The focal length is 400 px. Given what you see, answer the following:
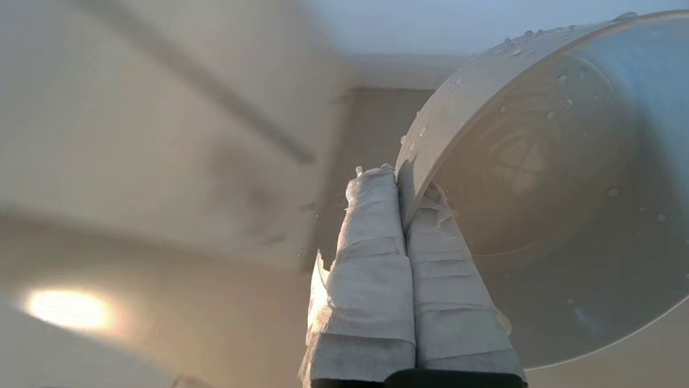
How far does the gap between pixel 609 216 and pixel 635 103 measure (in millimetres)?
52

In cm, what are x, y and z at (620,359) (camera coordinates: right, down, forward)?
(34.7, 20.8, 47.5)

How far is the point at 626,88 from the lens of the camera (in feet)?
0.483

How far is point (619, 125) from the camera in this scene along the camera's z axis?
158mm

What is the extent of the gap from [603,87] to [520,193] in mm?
52

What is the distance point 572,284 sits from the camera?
17.8 cm

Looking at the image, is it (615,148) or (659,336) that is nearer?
(615,148)

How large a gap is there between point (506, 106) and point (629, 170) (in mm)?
66

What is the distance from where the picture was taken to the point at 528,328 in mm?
174

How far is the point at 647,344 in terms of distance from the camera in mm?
468

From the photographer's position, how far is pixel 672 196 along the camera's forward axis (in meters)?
0.156

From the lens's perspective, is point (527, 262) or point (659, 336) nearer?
point (527, 262)

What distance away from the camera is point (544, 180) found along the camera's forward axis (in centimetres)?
17.1

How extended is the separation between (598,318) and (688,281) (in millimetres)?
37

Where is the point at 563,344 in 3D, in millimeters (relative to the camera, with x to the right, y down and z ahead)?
(97, 66, 169)

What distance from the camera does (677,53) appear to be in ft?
0.402

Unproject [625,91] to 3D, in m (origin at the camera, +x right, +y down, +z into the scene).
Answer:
(0.109, -0.040, 0.149)

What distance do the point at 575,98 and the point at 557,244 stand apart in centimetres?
7.1

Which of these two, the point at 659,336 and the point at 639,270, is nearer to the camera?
the point at 639,270

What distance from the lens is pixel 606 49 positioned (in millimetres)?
136
